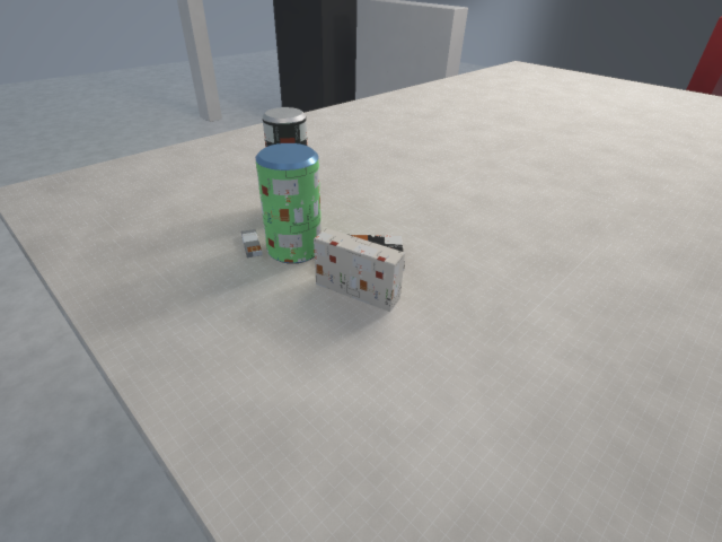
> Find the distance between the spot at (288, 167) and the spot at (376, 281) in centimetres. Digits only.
14.3
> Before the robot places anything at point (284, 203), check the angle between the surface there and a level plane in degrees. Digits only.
90
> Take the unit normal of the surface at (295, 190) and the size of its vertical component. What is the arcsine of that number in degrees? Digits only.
0
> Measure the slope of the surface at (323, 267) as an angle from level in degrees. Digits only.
90
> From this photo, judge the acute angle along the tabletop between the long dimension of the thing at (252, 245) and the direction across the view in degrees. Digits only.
71
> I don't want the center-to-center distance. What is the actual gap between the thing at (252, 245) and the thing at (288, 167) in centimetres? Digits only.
0.6
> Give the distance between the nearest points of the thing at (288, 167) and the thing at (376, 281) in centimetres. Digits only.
3.0
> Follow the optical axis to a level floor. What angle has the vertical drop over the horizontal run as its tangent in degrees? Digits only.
37
